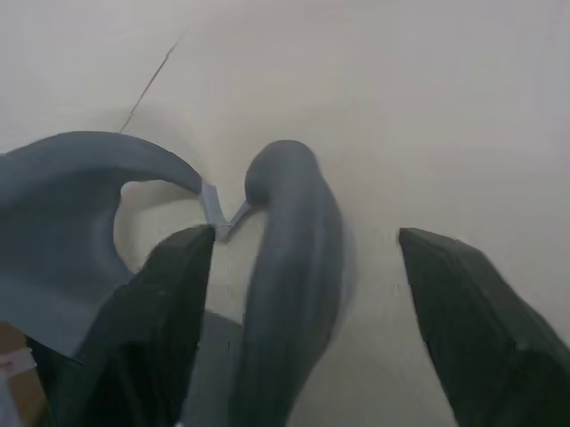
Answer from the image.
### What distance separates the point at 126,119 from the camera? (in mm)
Roughly 245 millimetres from the viewpoint.

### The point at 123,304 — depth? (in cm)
Its depth is about 6.3 centimetres.

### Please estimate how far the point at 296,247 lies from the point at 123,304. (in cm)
Around 5.2 centimetres.

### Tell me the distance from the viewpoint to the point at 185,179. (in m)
0.157 metres.

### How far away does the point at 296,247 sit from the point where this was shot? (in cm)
I'd say 10.3 centimetres.

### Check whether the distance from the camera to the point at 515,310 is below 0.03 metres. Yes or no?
No.

